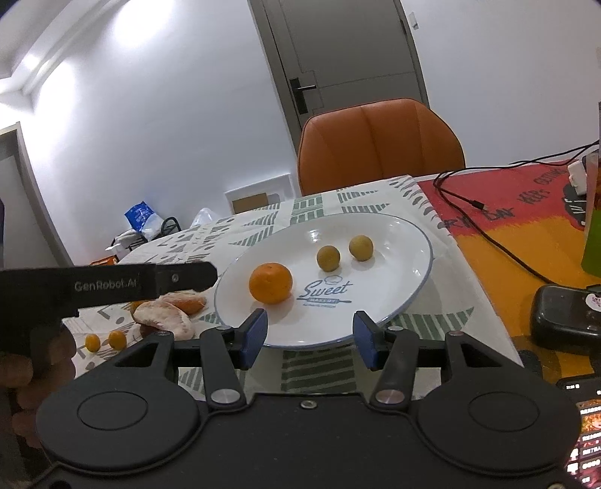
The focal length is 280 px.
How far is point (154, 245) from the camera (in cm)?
61.0
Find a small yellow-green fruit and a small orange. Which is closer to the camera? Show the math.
Small yellow-green fruit: at (360, 246), depth ≈ 29.4 cm
Small orange: at (270, 282), depth ≈ 26.4 cm
Depths: 26.4 < 29.4
Answer: small orange
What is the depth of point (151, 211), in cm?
190.0
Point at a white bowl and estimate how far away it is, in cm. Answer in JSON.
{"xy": [380, 286], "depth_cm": 25.6}
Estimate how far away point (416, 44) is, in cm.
126.0
